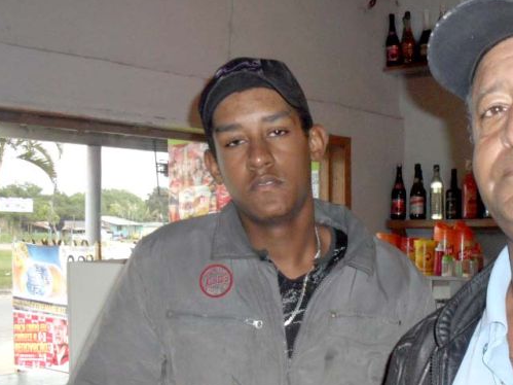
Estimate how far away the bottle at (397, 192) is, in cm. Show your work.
Endpoints: (398, 165), (398, 219)
Real size ≈ 29.7 cm
Size in pixels = 219 - 165 = 54 px
Focal length ≈ 830 px
Distance = focal length × real size / size in pixels = 830 × 29.7 / 54 = 456.5 cm
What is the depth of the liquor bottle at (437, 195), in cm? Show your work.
Endpoints: (436, 163), (436, 220)
Real size ≈ 29.8 cm
Size in pixels = 220 - 163 = 57 px
Distance = focal length × real size / size in pixels = 830 × 29.8 / 57 = 433.9 cm
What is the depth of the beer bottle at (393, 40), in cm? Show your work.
Endpoints: (393, 13), (393, 66)
Real size ≈ 30.6 cm
Size in pixels = 66 - 13 = 53 px
Distance = focal length × real size / size in pixels = 830 × 30.6 / 53 = 479.2 cm
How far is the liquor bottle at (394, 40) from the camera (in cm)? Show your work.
Endpoints: (393, 13), (393, 66)
Real size ≈ 30.6 cm
Size in pixels = 66 - 13 = 53 px
Distance = focal length × real size / size in pixels = 830 × 30.6 / 53 = 479.2 cm
